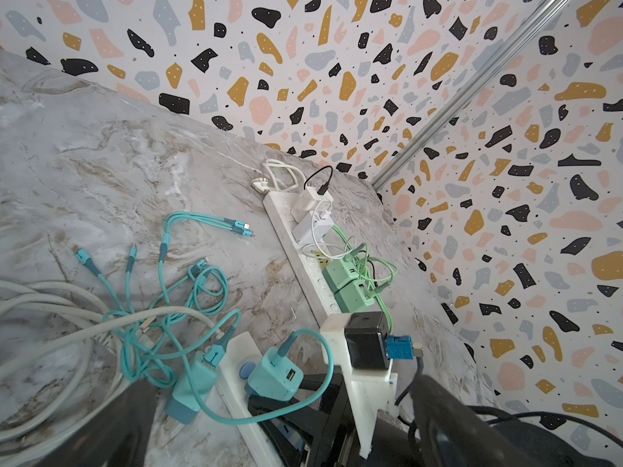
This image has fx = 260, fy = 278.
Q1. how much to nudge the hand left or right for the long power strip at pixel (x=277, y=201)
Answer in m. Reply in plain English.
A1. Compared with the fingertips, the long power strip at pixel (x=277, y=201) sits off to the side by 0.012 meters left.

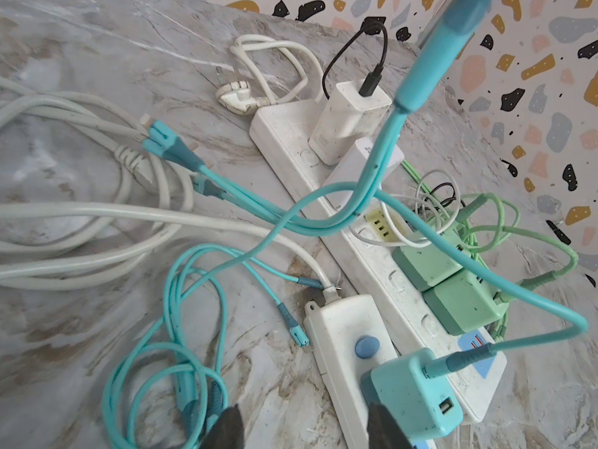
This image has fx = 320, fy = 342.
Q2. how much to nudge the hand left or right for the teal plug at pixel (x=418, y=397)
Answer in m. Reply in plain English.
A2. Compared with the fingertips, the teal plug at pixel (x=418, y=397) sits off to the side by 0.060 meters right.

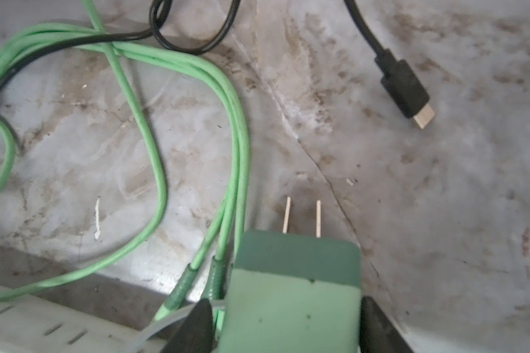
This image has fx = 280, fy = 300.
Q3. how much to nudge the hand left or right for the white power strip at pixel (x=30, y=347)
Answer in m. Reply in plain English.
A3. Compared with the fingertips, the white power strip at pixel (x=30, y=347) sits off to the side by 0.103 meters left.

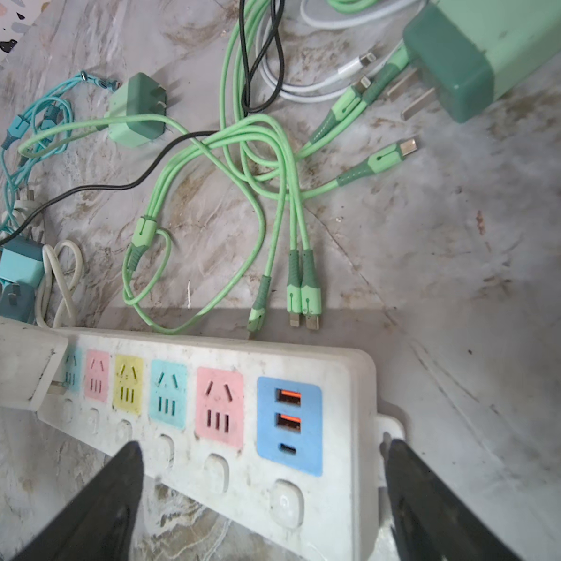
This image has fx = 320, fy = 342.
Q4. how much to nudge the hand left or right for the power strip at pixel (x=257, y=425)
Answer in m. Reply in plain English.
A4. Compared with the fingertips, the power strip at pixel (x=257, y=425) sits off to the side by 0.004 meters left.

